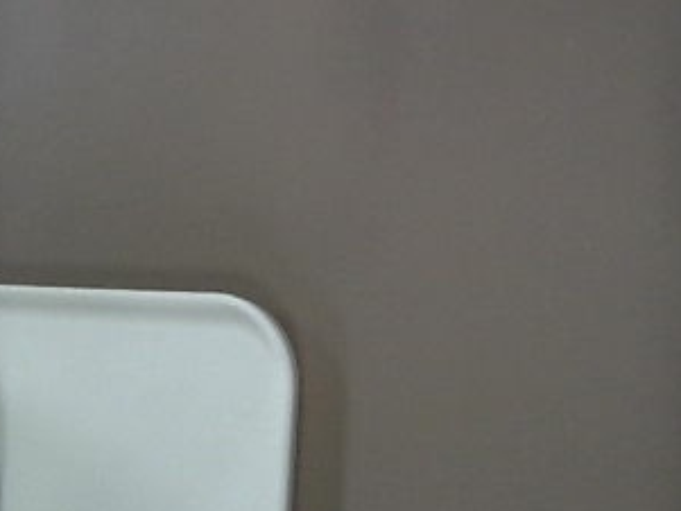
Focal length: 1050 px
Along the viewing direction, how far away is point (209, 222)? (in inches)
That's 16 in.
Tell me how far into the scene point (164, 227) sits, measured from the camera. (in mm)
Estimated at 426 mm.
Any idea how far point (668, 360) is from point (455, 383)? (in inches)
They're about 3 in apart.
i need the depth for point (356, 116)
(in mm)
385 mm or so.
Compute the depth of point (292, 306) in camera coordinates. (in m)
Its depth is about 0.39 m.
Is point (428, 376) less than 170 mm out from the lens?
no
